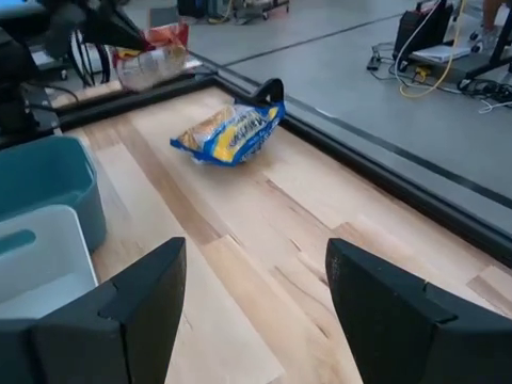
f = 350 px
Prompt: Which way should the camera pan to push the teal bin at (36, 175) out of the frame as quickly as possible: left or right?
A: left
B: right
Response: B

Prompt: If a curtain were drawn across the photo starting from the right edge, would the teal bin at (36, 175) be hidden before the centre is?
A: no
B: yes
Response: A

